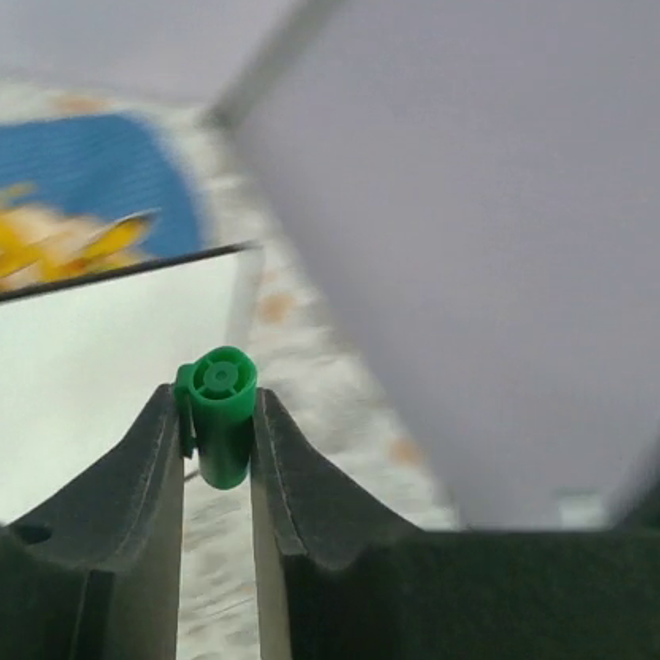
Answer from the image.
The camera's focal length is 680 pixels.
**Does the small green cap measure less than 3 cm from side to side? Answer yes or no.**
Yes.

